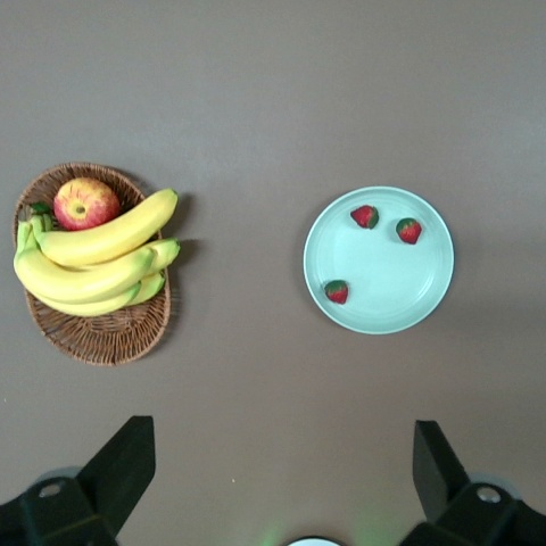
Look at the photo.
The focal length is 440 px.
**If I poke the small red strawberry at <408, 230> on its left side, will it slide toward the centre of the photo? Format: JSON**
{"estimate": "no"}

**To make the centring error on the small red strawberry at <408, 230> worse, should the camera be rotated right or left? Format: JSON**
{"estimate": "left"}

